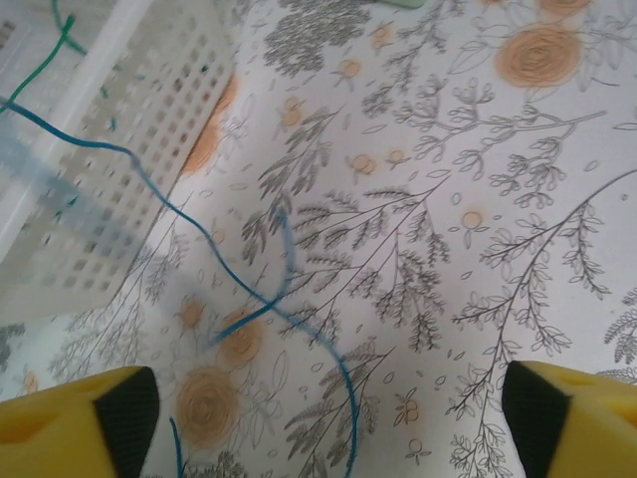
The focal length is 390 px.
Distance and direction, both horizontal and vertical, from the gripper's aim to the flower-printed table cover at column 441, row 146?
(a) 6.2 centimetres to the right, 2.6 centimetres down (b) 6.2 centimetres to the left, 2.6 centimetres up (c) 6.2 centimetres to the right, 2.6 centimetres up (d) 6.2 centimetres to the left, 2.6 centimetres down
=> (c) 6.2 centimetres to the right, 2.6 centimetres up
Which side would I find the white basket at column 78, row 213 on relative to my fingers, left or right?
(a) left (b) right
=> (a) left
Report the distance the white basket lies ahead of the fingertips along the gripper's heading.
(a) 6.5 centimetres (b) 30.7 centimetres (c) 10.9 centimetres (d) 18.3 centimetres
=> (c) 10.9 centimetres
